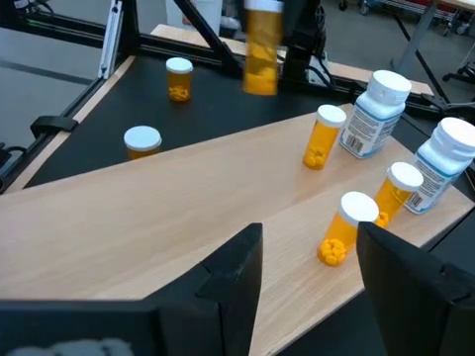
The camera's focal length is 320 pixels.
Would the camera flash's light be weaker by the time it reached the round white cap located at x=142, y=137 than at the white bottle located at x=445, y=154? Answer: yes
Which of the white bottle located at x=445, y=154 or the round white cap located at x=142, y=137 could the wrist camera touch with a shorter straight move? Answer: the white bottle
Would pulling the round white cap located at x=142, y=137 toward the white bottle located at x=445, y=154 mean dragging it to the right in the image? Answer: yes
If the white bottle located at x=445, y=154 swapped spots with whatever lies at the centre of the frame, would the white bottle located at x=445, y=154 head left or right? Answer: left
